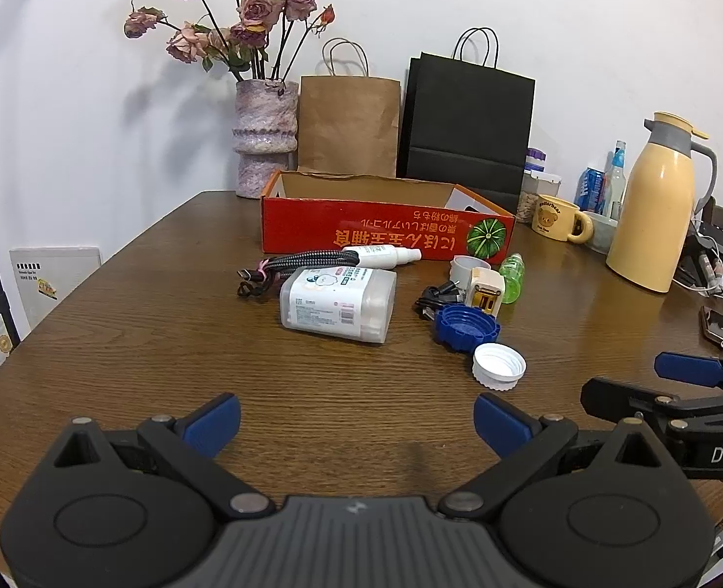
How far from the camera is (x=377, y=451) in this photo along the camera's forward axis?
191 mm

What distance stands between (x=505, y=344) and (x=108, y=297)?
0.38 meters

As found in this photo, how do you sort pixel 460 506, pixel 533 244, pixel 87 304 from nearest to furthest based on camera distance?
pixel 460 506, pixel 87 304, pixel 533 244

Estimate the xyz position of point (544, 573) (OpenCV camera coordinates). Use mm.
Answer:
(27, 40, 36)

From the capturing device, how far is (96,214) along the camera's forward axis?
770 millimetres

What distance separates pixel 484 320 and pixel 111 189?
91.1 centimetres

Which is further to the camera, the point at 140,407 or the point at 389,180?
the point at 389,180

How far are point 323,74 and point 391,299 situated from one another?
0.63 m

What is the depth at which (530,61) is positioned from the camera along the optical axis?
677mm

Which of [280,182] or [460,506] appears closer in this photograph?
[460,506]

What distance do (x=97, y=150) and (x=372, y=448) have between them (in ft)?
3.12

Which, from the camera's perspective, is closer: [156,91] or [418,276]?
[418,276]

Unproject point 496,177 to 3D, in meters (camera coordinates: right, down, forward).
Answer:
(0.278, -0.241, 0.695)

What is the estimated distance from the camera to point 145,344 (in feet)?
0.82

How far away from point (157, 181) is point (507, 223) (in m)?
0.77

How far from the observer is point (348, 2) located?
606 millimetres

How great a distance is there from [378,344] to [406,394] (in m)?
0.06

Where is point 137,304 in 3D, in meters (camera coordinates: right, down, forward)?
(-0.211, 0.008, 0.300)

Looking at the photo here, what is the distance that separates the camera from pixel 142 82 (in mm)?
639

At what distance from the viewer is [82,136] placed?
2.198ft

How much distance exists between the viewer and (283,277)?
1.170 ft

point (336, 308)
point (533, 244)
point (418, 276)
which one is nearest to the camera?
point (336, 308)

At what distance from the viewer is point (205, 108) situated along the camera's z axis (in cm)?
69.4
